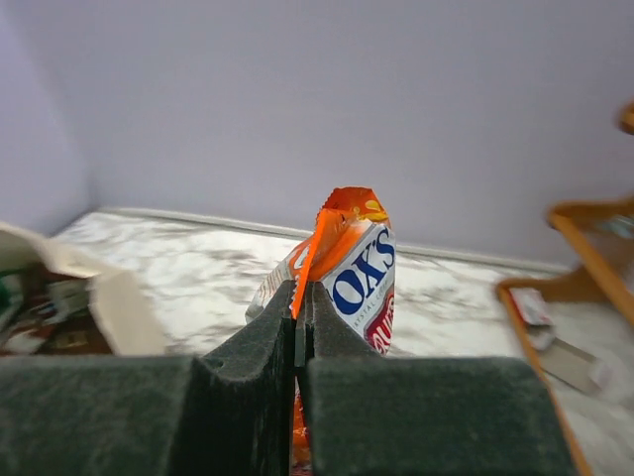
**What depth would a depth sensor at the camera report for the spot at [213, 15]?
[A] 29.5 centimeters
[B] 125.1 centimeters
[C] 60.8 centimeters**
C

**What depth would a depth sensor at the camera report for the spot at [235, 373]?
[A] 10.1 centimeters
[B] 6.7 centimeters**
B

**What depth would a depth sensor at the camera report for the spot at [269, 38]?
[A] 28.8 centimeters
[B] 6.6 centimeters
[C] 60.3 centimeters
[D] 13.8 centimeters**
C

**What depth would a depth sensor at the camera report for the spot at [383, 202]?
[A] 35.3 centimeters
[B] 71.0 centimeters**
B

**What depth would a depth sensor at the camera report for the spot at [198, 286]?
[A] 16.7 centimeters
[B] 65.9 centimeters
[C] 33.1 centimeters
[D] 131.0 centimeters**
B

